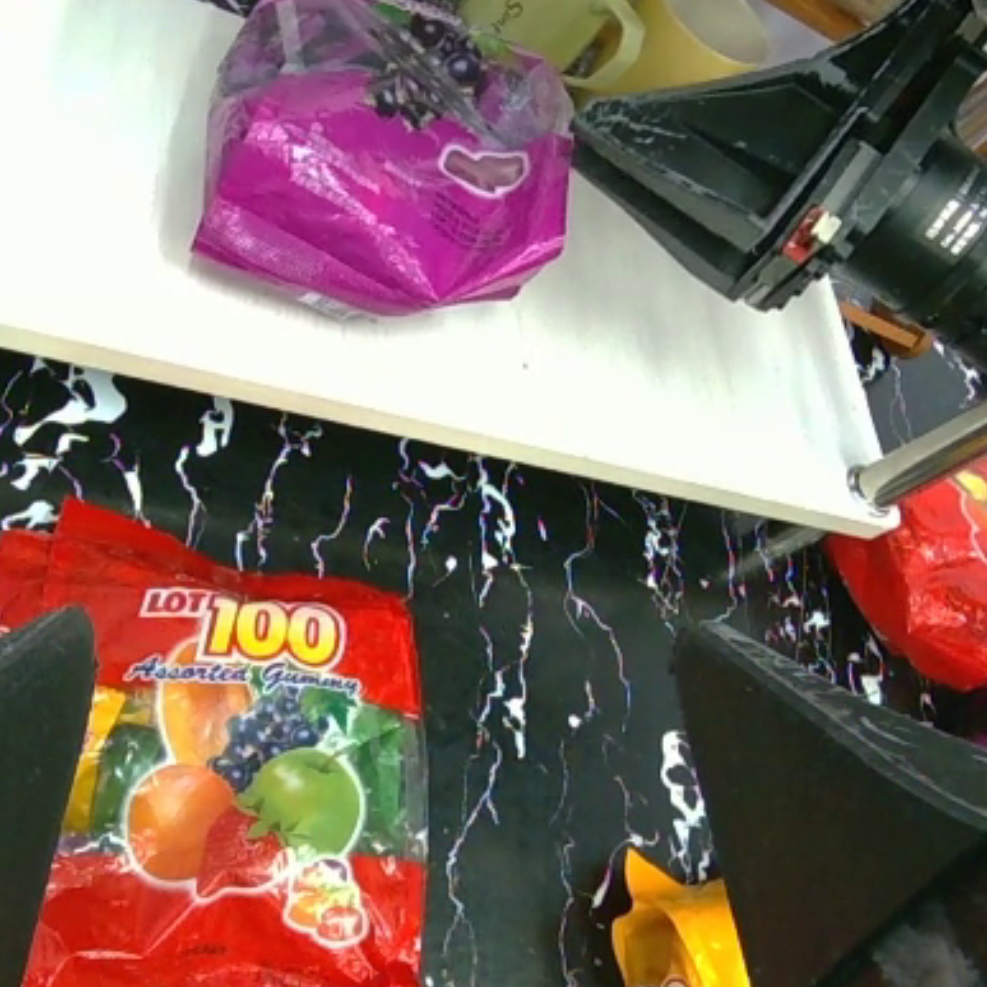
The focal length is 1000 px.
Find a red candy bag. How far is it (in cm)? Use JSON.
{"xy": [975, 590], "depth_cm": 52.2}
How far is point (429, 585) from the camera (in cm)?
44.8
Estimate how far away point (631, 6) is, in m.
0.551
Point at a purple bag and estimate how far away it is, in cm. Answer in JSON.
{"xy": [386, 144], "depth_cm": 35.7}
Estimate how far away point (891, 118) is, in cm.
31.0
